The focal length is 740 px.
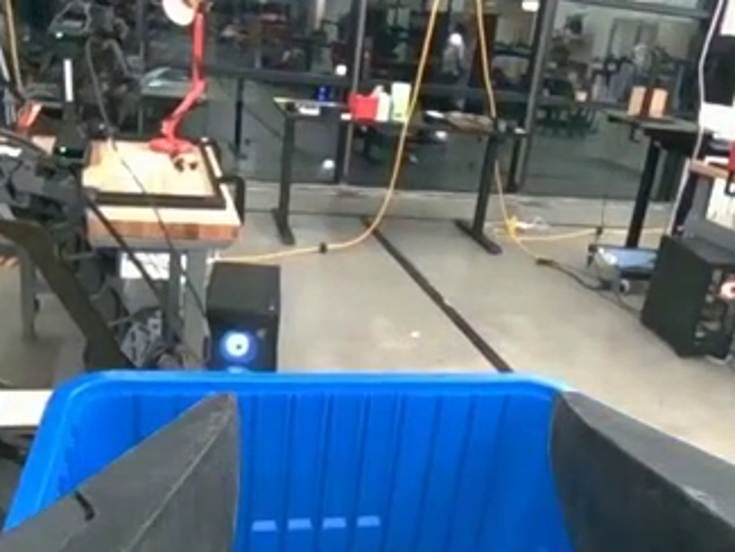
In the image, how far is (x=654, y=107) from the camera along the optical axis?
14.479 feet

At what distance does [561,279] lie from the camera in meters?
4.584

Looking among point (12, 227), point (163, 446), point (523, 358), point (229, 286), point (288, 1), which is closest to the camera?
point (163, 446)

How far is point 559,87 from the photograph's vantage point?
537.3 centimetres

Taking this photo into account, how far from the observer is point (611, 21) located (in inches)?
209.95

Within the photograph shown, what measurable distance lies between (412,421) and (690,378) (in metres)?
3.147

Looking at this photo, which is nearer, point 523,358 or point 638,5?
point 523,358

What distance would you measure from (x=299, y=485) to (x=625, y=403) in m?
2.768

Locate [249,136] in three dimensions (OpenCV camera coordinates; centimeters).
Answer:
(-78.0, -91.5, 487.1)

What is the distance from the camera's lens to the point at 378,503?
66.8 cm

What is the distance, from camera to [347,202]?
5.318 m

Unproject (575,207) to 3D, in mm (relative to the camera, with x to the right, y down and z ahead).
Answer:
(1568, -520, 5652)

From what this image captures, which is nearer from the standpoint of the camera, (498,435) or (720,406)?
(498,435)

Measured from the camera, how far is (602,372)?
11.169 ft

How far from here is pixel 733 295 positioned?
3.527m

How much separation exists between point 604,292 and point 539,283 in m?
0.389

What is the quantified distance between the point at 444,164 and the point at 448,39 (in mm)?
881

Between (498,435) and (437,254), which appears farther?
(437,254)

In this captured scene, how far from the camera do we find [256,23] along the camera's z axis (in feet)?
15.655

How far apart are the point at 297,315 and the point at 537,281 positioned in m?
1.610

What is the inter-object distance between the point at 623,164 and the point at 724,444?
3239mm

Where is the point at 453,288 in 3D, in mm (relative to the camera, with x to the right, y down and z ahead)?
(489, 73, 4267)

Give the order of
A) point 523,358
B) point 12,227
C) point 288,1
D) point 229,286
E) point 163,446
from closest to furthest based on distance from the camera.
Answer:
point 163,446 → point 12,227 → point 229,286 → point 523,358 → point 288,1
